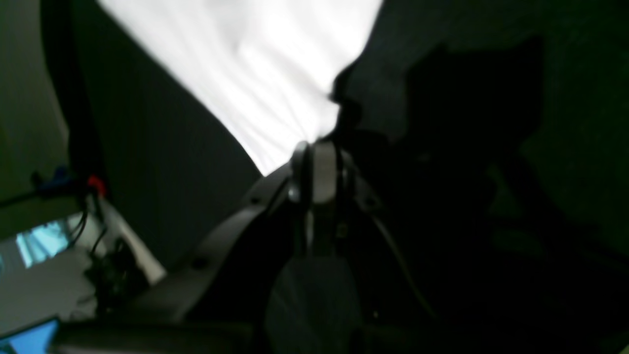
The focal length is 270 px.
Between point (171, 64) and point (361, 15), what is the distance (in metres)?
0.168

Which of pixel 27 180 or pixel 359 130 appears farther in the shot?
pixel 27 180

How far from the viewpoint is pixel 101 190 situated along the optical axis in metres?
0.515

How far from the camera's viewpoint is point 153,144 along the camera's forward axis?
0.974 feet

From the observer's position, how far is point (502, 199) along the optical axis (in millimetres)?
105

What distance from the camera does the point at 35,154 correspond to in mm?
545

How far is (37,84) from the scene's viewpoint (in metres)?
0.499

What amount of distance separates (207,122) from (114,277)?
0.510 m

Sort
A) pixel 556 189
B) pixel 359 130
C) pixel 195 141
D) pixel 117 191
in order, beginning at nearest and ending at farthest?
pixel 556 189, pixel 359 130, pixel 195 141, pixel 117 191

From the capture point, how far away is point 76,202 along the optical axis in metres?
0.653

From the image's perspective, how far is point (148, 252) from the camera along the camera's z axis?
1.556 feet

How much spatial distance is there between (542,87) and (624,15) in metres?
0.025

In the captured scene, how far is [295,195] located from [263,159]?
0.319 ft

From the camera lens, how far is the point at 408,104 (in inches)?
4.54

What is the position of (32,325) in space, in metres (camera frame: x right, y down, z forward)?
(-0.711, 0.360, 0.640)

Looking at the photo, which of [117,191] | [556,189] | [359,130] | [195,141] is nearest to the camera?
[556,189]

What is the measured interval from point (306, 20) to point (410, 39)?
0.168 feet

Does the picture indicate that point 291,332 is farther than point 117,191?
No

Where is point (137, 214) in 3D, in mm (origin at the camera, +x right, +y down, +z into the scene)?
(-302, 57, 440)

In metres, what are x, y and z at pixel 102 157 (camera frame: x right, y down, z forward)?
(-0.374, -0.039, 0.457)

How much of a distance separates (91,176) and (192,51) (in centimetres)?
50.5

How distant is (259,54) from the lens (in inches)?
5.99

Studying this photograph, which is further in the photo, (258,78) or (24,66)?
(24,66)
